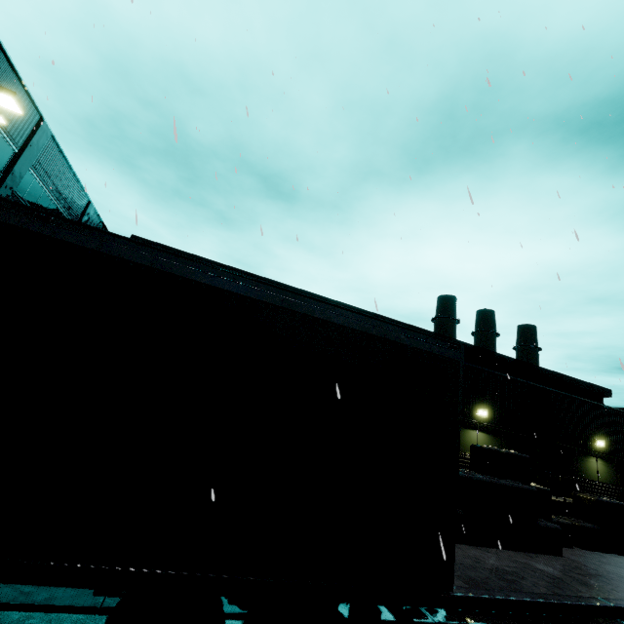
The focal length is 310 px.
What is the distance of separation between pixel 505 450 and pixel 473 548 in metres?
4.08

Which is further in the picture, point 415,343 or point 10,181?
point 10,181

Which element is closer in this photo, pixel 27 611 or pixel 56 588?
pixel 27 611

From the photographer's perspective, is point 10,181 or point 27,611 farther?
point 10,181

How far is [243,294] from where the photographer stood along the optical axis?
3387mm

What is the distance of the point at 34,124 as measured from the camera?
17.0 m

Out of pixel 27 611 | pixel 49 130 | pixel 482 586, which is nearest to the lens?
pixel 27 611

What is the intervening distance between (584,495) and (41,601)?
17530 mm

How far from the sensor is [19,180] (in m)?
16.8

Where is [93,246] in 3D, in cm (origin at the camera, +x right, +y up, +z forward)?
(-212, 64, 302)

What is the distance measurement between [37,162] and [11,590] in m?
22.3

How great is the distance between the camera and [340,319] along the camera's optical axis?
12.1 feet

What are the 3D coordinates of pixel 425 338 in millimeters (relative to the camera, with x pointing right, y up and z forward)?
(1483, -350, 4074)

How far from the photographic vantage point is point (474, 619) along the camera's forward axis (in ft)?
17.8

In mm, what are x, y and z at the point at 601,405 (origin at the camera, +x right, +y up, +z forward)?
(16056, -5171, 17328)

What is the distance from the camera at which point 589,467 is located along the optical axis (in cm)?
1641

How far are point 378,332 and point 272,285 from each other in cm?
141

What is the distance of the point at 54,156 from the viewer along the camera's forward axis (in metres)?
19.2

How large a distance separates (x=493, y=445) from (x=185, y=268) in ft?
54.8

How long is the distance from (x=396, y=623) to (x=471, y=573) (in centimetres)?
315

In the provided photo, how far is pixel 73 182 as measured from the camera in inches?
866

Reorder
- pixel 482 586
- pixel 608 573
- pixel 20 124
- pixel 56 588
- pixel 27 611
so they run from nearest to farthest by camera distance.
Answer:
1. pixel 27 611
2. pixel 56 588
3. pixel 482 586
4. pixel 608 573
5. pixel 20 124

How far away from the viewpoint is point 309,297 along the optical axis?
367cm
